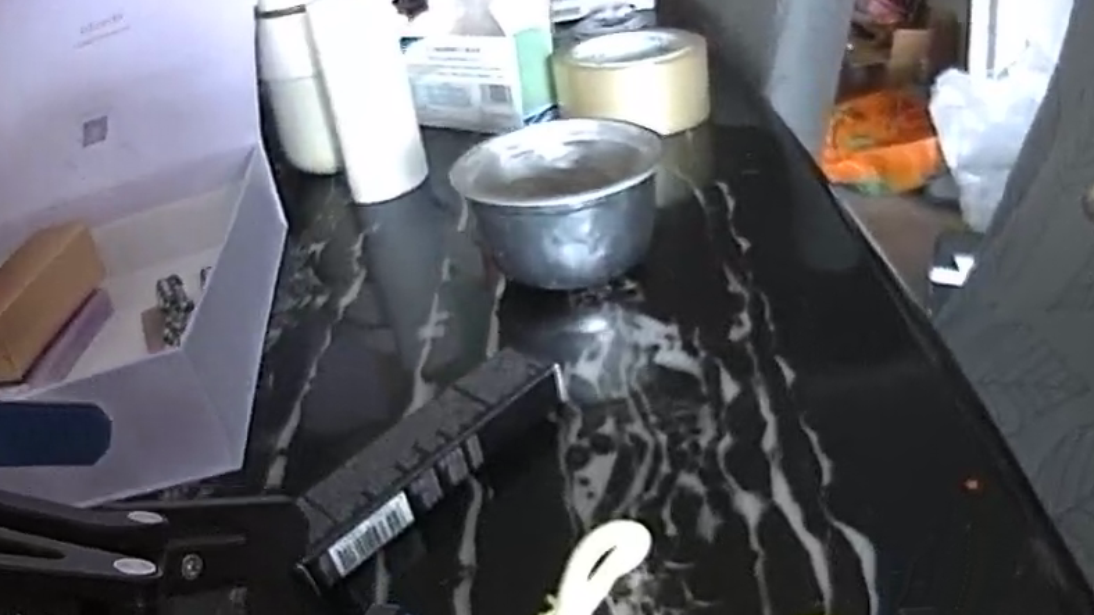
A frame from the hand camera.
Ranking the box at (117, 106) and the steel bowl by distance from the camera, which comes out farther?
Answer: The box
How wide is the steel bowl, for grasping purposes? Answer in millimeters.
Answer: Roughly 82 mm
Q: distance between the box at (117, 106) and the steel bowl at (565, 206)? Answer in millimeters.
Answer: Roughly 331 mm
